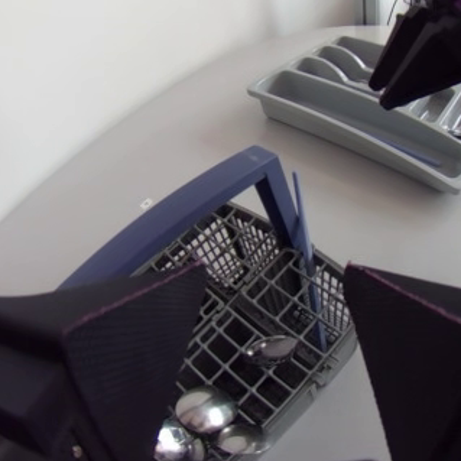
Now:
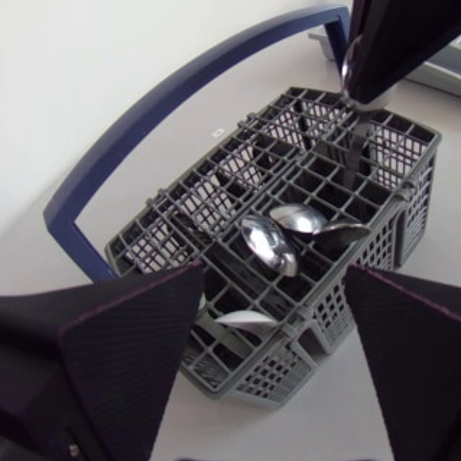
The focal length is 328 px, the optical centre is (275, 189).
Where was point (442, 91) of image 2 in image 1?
[389, 168]
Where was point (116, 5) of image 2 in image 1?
[48, 47]
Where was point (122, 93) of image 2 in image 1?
[54, 143]
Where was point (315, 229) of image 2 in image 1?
[221, 430]
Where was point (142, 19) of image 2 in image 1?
[75, 63]
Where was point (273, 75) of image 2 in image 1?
[209, 135]
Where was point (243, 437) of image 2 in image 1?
out of view
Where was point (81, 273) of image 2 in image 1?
hidden
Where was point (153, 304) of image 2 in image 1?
on the gripper
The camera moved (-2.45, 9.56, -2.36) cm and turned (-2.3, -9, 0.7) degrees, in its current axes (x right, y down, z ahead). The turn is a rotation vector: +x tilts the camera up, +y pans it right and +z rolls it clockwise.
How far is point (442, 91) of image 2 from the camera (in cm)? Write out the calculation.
In image 1: (389, 168)
Lens distortion: too large to triangulate
Depth ≈ 42.1 cm
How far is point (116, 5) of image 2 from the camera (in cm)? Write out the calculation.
In image 1: (48, 47)
Lens distortion: too large to triangulate
Depth ≈ 52.8 cm
